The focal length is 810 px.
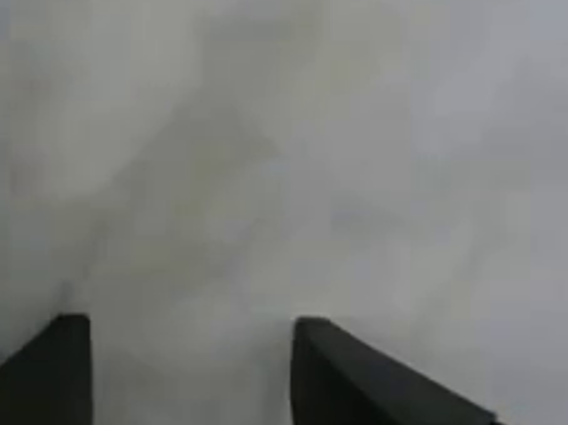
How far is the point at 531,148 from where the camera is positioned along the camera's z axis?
5.93 inches

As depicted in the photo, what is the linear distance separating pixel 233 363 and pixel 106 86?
1.96 inches

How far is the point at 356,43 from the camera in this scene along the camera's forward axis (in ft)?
0.466

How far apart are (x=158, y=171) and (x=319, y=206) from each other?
27 millimetres

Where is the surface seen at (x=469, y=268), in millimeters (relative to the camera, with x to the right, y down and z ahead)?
(31, 10, 146)

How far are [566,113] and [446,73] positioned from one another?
2.3cm

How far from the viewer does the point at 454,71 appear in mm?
147

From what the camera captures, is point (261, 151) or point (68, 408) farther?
point (261, 151)

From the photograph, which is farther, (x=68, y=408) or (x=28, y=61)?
(x=28, y=61)

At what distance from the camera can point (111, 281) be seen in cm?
12.7

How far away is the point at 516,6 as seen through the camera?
0.150 metres

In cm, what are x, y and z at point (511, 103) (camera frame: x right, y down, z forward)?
(3.8, -1.9, 15.0)

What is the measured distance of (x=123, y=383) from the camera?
0.126 meters

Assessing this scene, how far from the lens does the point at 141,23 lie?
0.132 meters

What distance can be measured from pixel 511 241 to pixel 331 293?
34 millimetres

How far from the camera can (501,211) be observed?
14.8 centimetres

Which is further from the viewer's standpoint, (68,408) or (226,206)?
(226,206)

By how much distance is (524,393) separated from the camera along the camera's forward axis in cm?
14.9

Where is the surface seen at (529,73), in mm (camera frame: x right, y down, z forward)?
(42, -24, 151)

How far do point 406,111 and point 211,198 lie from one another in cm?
3.7
